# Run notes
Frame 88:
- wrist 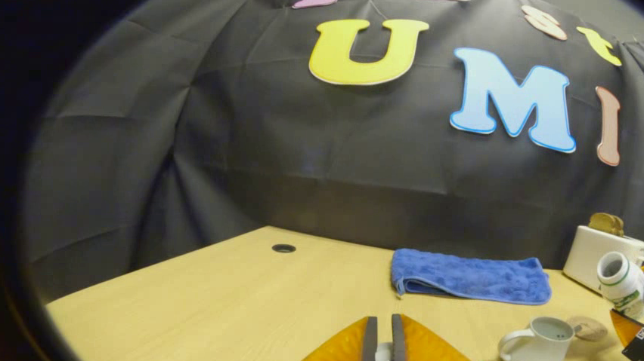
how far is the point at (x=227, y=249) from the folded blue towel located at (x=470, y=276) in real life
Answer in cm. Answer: 53.3 cm
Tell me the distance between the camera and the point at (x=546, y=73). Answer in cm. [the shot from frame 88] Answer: 42.3 cm
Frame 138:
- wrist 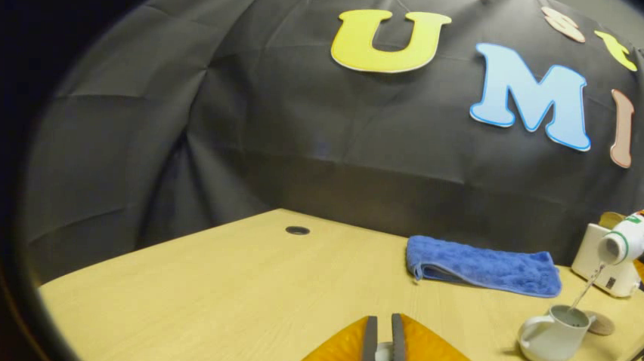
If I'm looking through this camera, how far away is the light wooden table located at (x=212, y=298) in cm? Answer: 24.2 cm
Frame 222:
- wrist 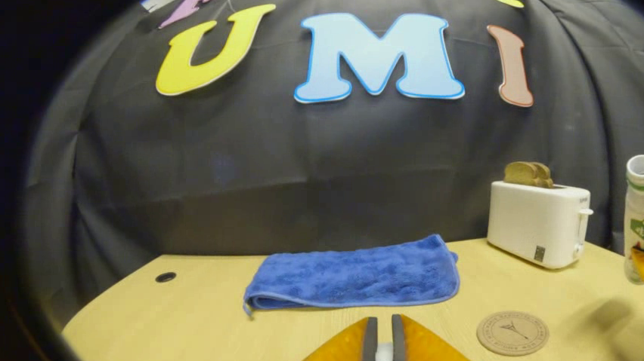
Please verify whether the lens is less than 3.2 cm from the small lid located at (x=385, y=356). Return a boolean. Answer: False
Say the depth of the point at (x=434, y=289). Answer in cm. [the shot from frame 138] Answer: 32.2 cm
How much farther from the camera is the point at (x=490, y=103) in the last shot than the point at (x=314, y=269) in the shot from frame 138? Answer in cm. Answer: 9.4 cm
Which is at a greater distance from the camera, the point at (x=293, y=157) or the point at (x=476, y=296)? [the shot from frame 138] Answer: The point at (x=293, y=157)
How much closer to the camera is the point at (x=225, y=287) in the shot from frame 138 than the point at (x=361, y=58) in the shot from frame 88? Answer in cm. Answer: 34.3 cm
